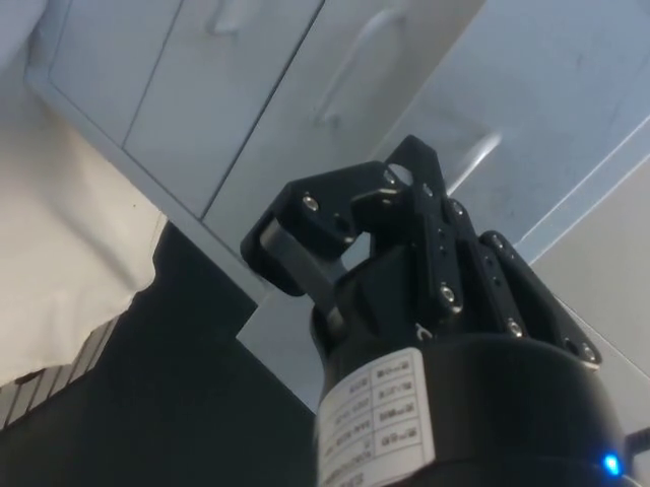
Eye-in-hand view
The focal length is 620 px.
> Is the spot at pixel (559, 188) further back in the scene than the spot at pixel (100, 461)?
No
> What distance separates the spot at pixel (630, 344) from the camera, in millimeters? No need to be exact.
Somewhere near 1184 mm.
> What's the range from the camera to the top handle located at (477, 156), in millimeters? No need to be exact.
277 mm from the camera.
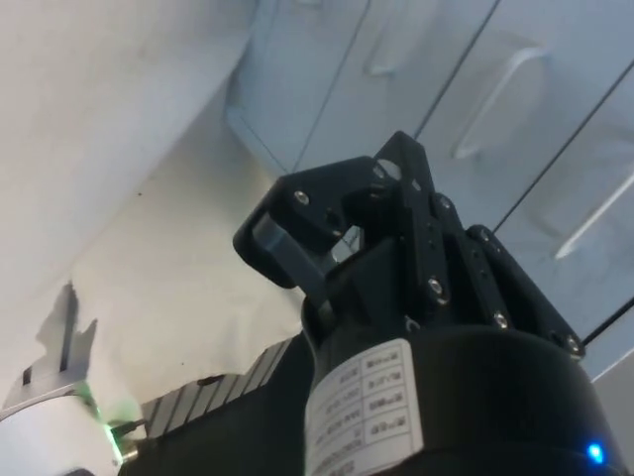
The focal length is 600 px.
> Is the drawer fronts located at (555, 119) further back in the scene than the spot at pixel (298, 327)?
No
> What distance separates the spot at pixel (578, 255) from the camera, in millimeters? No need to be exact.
Somewhere near 310 mm.
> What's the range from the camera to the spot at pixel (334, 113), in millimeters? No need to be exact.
418 mm from the camera.
